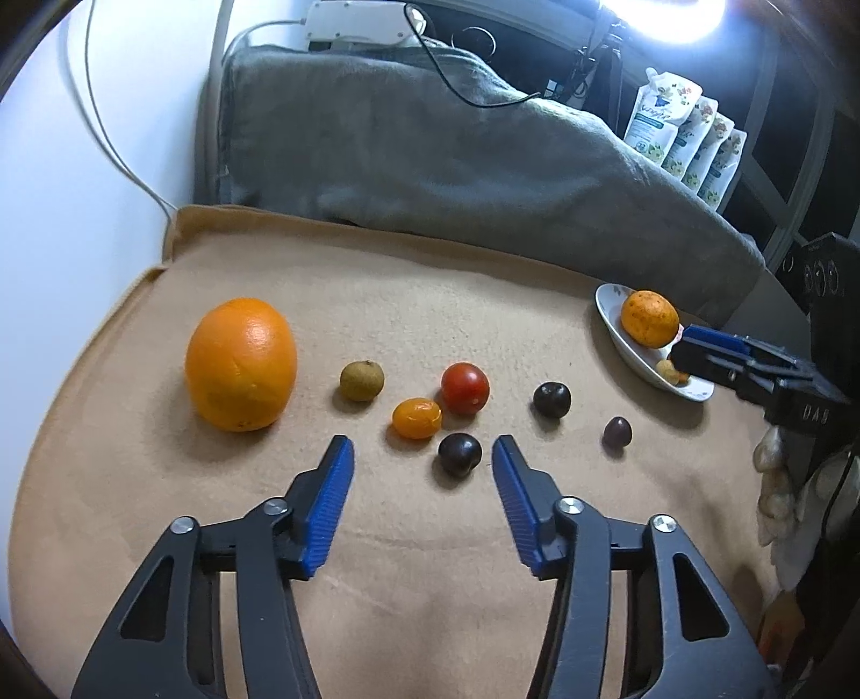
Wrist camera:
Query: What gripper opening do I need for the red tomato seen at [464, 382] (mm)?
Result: approx. 29 mm
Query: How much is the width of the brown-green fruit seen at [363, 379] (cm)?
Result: approx. 2.6 cm
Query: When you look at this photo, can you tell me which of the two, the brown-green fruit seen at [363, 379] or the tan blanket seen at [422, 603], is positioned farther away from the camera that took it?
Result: the brown-green fruit
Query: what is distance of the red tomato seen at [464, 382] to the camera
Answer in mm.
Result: approx. 195 mm
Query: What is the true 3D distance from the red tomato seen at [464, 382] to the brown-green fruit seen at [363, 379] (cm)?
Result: approx. 5.9 cm
